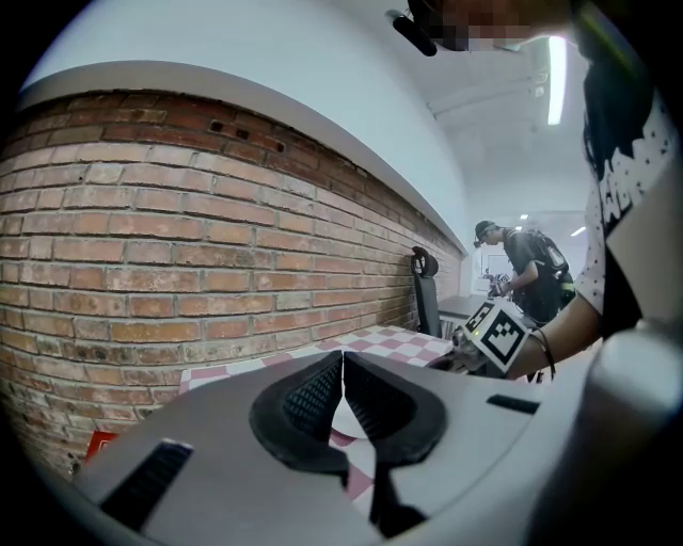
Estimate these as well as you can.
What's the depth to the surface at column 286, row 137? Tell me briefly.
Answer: It's 41.9 centimetres away.
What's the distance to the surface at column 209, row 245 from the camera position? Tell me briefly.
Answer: Maybe 32.0 centimetres.
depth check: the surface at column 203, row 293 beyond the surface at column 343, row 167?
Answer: no
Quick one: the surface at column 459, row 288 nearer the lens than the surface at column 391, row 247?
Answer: no
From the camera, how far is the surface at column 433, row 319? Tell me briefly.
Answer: Its depth is about 79.7 centimetres.
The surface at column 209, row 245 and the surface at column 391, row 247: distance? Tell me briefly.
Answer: Roughly 77.2 centimetres in a straight line.
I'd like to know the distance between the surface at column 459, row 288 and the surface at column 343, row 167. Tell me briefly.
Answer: The distance is about 277.6 centimetres.
